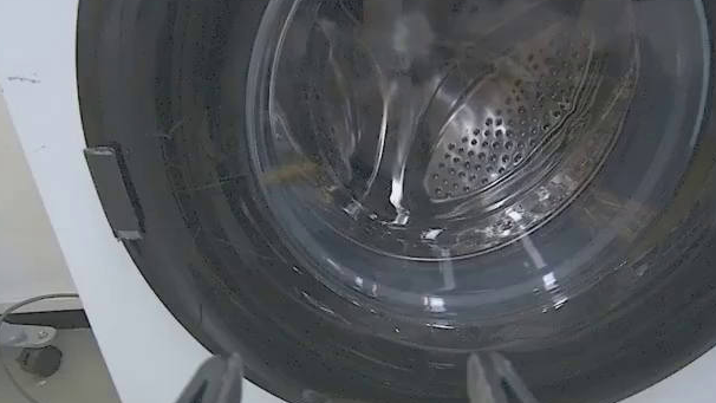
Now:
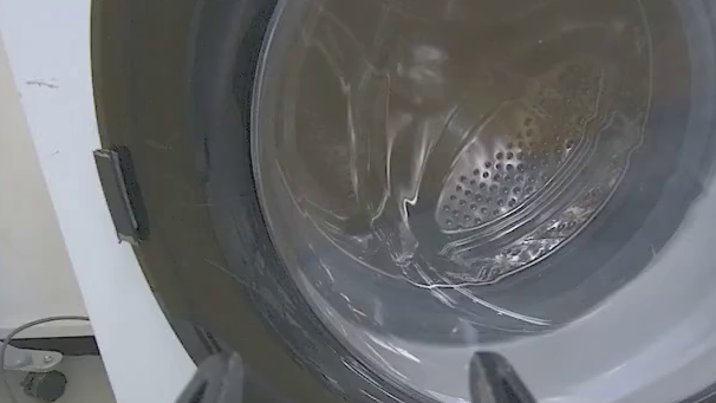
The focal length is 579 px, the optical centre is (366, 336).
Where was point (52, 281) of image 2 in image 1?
[41, 256]
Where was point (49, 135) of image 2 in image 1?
[35, 130]
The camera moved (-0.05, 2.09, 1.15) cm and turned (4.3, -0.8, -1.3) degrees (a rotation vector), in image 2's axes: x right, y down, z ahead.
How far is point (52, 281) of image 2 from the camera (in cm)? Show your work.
In image 1: (41, 256)
Lens distortion: small
Without the rotation = (41, 256) rotated by (-4.3, 0.8, 1.3) degrees = (55, 293)
Parallax in y = 293 - 281 = 12 px
Pixels from centre = 293 - 336 = -43 px
Depth = (focal length · move down - pixels from centre · move ahead) / parallax = (579 · 2.09 - (-43) · 1.15) / 12 = (1210.11 - (-49.45)) / 12 = 1259.56 / 12 = 105.0 cm
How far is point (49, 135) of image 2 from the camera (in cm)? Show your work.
In image 1: (35, 130)
Lens distortion: small
Without the rotation = (35, 130) rotated by (-4.3, 0.8, 1.3) degrees = (57, 172)
Parallax in y = 172 - 135 = 37 px
Pixels from centre = 172 - 336 = -164 px
Depth = (focal length · move down - pixels from centre · move ahead) / parallax = (579 · 2.09 - (-164) · 1.15) / 37 = (1210.11 - (-188.6)) / 37 = 1398.71 / 37 = 37.8 cm
